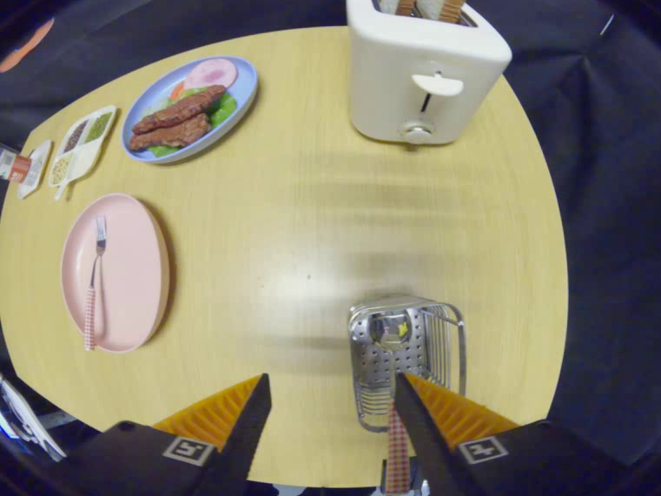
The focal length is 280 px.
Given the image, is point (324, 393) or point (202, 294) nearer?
point (324, 393)

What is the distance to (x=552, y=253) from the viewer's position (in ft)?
0.884

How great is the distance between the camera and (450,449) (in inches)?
2.35

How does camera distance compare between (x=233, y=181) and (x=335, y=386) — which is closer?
(x=335, y=386)

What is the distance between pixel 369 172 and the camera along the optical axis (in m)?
0.294

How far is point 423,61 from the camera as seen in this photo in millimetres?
146

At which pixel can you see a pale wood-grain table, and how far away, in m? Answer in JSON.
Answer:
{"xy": [299, 201], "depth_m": 0.292}

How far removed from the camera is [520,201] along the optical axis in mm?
281

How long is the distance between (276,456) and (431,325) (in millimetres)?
267

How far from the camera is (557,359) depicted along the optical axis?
0.808 feet

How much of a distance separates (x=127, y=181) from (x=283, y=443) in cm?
44.1

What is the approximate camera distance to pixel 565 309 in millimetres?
257

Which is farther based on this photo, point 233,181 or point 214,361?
point 233,181

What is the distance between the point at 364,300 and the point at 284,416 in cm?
17.8

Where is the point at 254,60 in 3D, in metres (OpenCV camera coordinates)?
(-0.123, -0.343, 0.332)

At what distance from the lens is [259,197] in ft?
0.967

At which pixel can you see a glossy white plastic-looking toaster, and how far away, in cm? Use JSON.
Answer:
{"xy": [416, 72], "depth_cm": 16.1}

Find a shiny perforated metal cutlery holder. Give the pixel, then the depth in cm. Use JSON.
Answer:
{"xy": [405, 344], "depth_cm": 25.4}

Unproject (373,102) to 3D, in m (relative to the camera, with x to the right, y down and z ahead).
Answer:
(0.038, -0.152, 0.221)

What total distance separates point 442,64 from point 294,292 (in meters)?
0.268

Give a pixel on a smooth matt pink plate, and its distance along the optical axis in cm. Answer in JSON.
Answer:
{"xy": [134, 267], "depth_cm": 27.8}

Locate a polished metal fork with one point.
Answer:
(101, 247)
